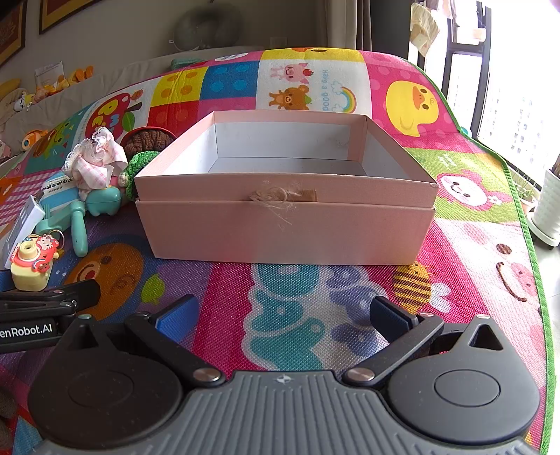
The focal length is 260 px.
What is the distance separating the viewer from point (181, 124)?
0.40m

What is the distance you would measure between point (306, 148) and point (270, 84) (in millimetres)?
172

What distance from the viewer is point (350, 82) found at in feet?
1.30

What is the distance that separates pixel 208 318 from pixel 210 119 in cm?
24.0

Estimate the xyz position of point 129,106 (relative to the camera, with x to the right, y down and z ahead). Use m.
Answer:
(-0.300, -0.254, 0.397)

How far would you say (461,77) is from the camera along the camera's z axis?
1.95 m

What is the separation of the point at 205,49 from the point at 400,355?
1268 mm

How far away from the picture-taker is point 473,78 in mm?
1763

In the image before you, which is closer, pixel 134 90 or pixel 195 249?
pixel 195 249

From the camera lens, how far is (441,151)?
0.37 metres

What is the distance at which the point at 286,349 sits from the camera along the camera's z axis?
0.13 meters

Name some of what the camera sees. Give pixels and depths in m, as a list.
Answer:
- play mat (473,280): 0.168 m
- pink box (284,224): 0.161 m

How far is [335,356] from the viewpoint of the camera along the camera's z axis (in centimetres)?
13.0

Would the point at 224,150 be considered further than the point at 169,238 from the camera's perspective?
Yes

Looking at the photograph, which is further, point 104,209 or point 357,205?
point 104,209

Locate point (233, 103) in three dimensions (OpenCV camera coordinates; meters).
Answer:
(-0.084, -0.225, 0.395)

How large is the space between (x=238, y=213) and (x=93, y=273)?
0.443 feet

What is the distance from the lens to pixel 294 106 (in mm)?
397
